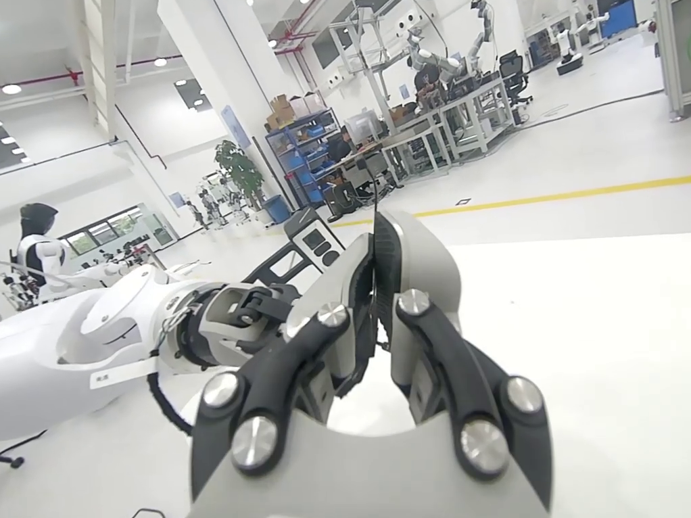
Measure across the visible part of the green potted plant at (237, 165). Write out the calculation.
Actual span ≈ 130.7 cm
Edge pixels: (219, 144), (263, 197)
Span in the image = √((263 − 219)² + (197 − 144)²) = 69 px
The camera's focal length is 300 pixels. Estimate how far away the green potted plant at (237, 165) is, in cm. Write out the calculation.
Distance from the camera = focal length × actual span / span in the image = 300 × 130.7 / 69 = 568.3 cm
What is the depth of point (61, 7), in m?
5.263
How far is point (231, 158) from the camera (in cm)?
585.7
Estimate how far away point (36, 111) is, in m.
5.737
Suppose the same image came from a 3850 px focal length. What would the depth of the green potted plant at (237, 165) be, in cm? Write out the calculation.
Distance from the camera = focal length × actual span / span in the image = 3850 × 130.7 / 69 = 7292.7 cm
